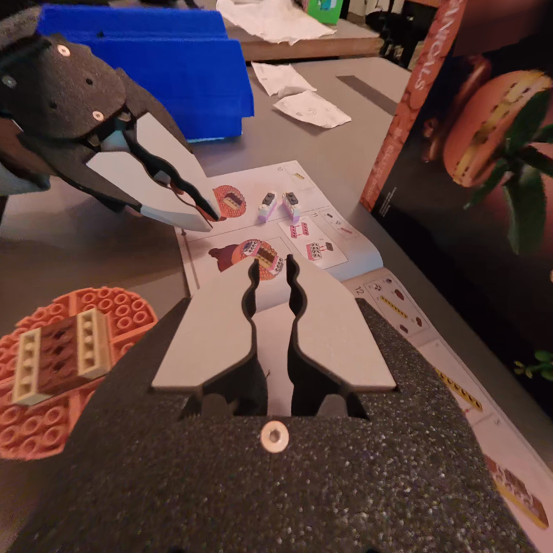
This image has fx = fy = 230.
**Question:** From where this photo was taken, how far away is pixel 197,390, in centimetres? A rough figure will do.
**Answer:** 6 cm

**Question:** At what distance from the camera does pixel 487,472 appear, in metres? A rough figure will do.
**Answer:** 0.05 m

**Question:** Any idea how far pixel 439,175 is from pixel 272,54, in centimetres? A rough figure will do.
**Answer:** 57 cm

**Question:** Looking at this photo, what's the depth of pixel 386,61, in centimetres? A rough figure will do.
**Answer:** 59 cm

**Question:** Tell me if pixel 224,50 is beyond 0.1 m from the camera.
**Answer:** yep

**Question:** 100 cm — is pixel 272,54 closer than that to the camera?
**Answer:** yep

